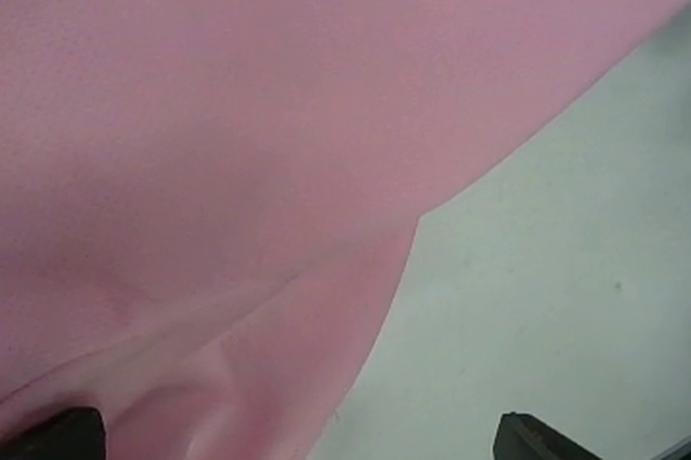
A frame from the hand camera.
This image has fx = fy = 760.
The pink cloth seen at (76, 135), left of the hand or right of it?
I'd say left.
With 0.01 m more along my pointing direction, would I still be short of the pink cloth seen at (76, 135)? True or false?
true
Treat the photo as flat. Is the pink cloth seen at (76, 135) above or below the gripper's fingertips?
The pink cloth seen at (76, 135) appears above the gripper's fingertips in the photo.
